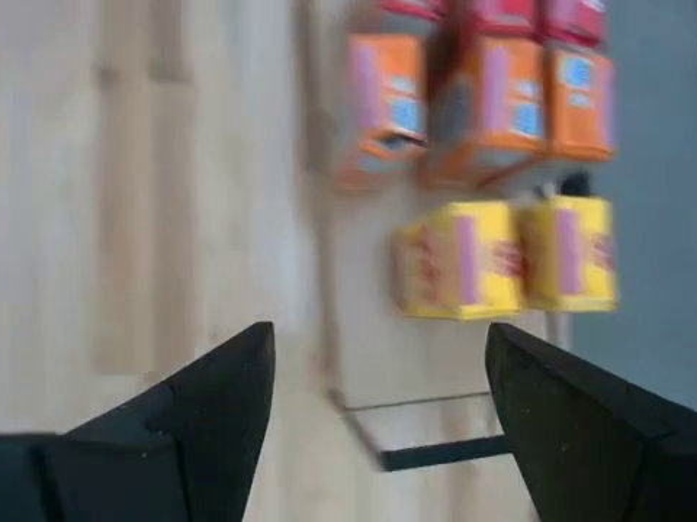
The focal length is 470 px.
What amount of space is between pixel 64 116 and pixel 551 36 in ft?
1.276

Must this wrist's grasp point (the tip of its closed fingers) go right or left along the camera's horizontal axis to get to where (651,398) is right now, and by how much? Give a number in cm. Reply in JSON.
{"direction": "right", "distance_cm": 3.8}

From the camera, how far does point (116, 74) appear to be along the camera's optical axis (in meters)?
0.410

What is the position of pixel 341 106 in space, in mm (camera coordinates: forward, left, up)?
(341, 5, 111)

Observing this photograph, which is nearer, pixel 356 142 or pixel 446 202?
pixel 356 142

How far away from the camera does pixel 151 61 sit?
0.417 m

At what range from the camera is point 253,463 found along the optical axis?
0.302 feet

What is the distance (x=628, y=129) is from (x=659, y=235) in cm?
36.0

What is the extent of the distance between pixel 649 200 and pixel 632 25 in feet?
2.003

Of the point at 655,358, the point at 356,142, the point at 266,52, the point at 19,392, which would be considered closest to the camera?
the point at 356,142

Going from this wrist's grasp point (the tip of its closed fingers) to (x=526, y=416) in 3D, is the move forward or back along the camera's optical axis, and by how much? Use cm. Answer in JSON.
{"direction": "back", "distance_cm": 2.0}

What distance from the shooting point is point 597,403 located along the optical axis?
69mm

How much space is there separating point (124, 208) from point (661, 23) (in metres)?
1.937

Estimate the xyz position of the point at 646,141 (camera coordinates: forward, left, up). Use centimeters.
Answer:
(156.9, -98.0, 39.3)

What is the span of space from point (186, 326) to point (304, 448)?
149 millimetres

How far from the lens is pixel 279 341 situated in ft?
1.375

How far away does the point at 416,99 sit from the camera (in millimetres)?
285

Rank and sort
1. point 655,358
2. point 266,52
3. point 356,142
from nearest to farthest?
1. point 356,142
2. point 266,52
3. point 655,358

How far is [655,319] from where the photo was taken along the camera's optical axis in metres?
1.500

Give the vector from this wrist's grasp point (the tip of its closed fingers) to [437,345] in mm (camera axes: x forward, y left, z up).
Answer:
(321, -73, -58)

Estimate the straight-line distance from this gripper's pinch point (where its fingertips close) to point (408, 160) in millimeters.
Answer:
213

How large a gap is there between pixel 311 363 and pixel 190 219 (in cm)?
16.6

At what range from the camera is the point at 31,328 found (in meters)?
0.378

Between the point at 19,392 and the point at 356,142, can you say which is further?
the point at 19,392

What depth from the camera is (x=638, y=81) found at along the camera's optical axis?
1593 millimetres

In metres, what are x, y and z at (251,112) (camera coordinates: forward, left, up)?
(0.432, 0.089, 0.136)

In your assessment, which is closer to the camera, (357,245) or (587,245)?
(587,245)
